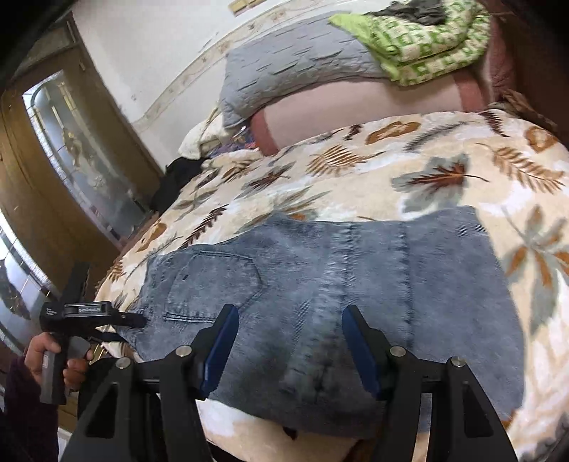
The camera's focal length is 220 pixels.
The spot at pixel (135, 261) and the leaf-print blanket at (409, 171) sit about 734 mm from each other.
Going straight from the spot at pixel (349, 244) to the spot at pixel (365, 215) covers 69 mm.
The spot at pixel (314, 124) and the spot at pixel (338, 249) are 544 mm apart.
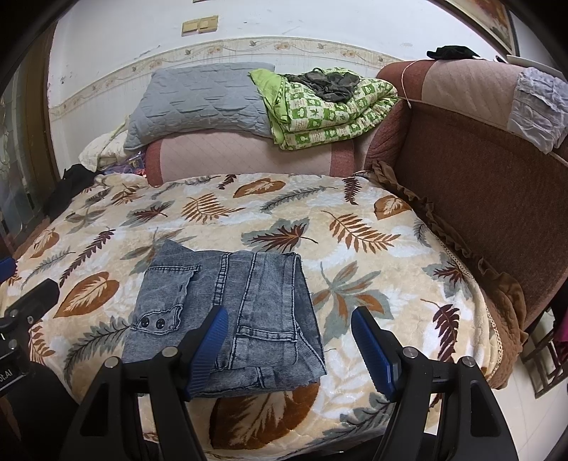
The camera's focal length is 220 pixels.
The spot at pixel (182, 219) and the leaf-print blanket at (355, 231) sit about 413 mm from each other.
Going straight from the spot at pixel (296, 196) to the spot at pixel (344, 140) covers 348 mm.
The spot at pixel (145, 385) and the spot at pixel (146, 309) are 221 mm apart.
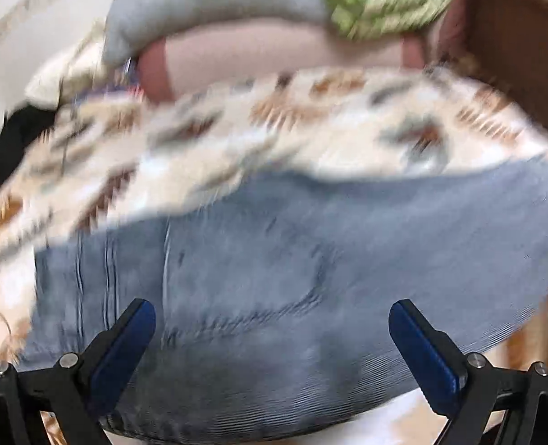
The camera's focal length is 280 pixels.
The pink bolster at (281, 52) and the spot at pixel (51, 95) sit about 648 mm from each other.
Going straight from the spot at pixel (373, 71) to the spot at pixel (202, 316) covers 707 mm.
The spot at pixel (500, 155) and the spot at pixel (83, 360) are 516 mm apart.
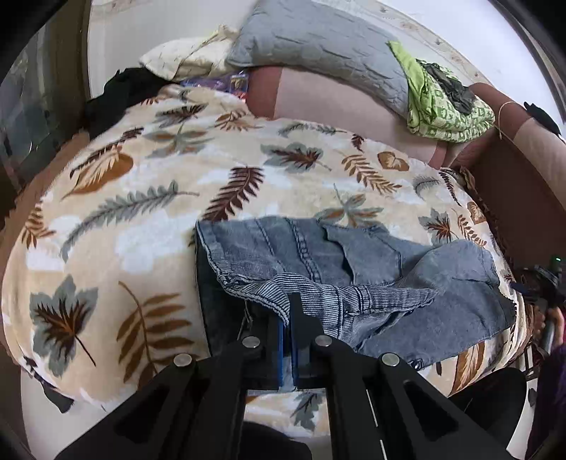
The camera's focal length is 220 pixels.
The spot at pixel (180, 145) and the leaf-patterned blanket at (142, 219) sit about 205 mm from each other.
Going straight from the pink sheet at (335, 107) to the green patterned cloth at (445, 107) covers 379 mm.
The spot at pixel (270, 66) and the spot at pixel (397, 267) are 654 mm apart.
